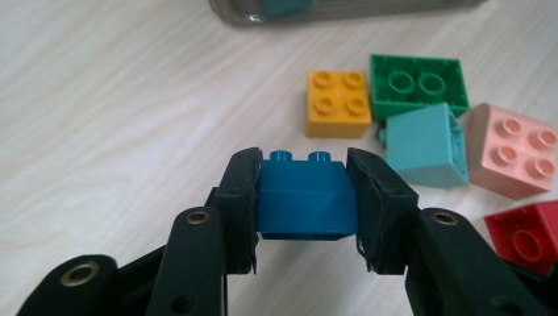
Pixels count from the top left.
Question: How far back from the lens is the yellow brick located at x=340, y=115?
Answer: 14.6 cm or so.

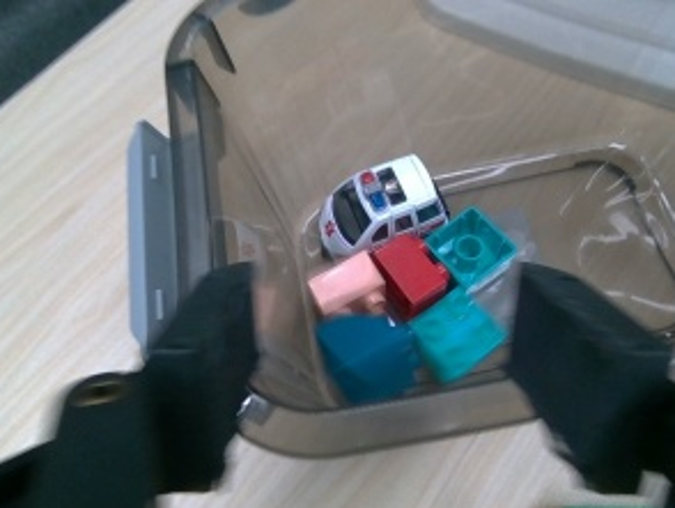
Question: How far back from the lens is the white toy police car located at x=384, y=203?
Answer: 23.3 cm or so.

